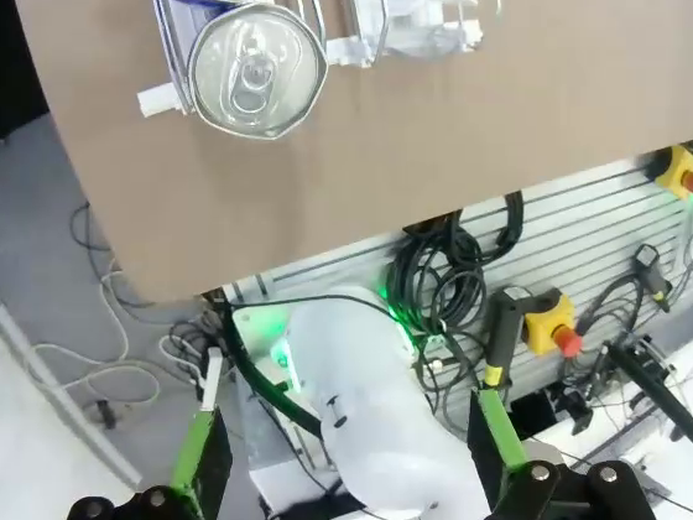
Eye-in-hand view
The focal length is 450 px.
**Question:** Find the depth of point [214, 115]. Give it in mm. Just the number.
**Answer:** 158

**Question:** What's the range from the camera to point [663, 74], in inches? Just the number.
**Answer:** 14.7

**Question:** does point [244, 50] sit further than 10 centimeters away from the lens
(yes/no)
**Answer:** yes

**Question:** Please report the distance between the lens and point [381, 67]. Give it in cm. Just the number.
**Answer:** 30.7

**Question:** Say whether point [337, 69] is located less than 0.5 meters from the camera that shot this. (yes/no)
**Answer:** yes

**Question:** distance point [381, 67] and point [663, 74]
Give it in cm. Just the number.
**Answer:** 33.5

